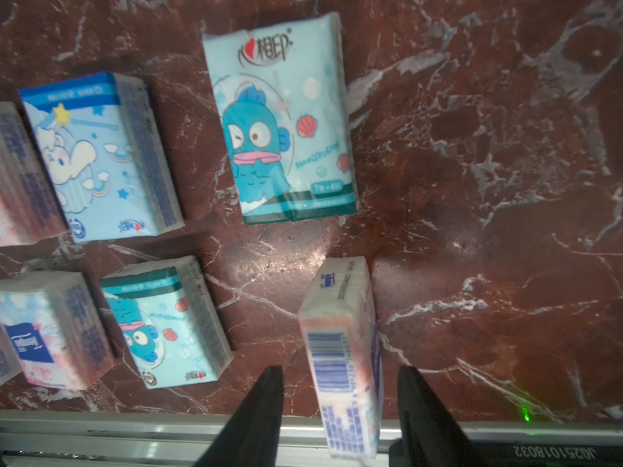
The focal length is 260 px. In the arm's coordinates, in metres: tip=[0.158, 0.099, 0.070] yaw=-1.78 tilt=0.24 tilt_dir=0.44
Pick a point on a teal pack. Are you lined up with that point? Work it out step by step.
Teal pack: pixel (276, 67)
Where the gripper would land: (345, 353)
Gap right in the picture ≈ -0.029 m
Gap up in the picture ≈ 0.103 m
Picture right, in the arm's axes = (cos(yaw), sin(yaw)) = (cos(-1.78), sin(-1.78)) = (-0.208, -0.978)
Picture up, in the arm's axes = (-sin(yaw), cos(yaw)) = (0.978, -0.208)
Move = gap right * picture right + gap up * picture up = -0.029 * (-0.208, -0.978) + 0.103 * (0.978, -0.208) = (0.107, 0.007) m
New position = tip + move = (0.158, 0.099) + (0.107, 0.007) = (0.265, 0.106) m
Distance to move = sqrt(0.107^2 + 0.007^2) = 0.107 m
Lined up (within 0.02 m)? 0.107 >= 0.02, so no
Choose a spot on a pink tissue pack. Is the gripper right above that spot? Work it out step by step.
Pink tissue pack: pixel (43, 305)
Where the gripper would land: (345, 353)
Gap right in the picture ≈ -0.194 m
Gap up in the picture ≈ -0.014 m, after correcting for the viewing angle (in raw pixels, the point is above the landing spot)
Picture right, in the arm's axes = (cos(yaw), sin(yaw)) = (cos(-1.78), sin(-1.78)) = (-0.208, -0.978)
Picture up, in the arm's axes = (-sin(yaw), cos(yaw)) = (0.978, -0.208)
Move = gap right * picture right + gap up * picture up = -0.194 * (-0.208, -0.978) + (-0.014) * (0.978, -0.208) = (0.027, 0.193) m
New position = tip + move = (0.158, 0.099) + (0.027, 0.193) = (0.185, 0.292) m
Distance to move = sqrt(0.027^2 + 0.193^2) = 0.195 m
Lined up (within 0.02 m)? 0.195 >= 0.02, so no
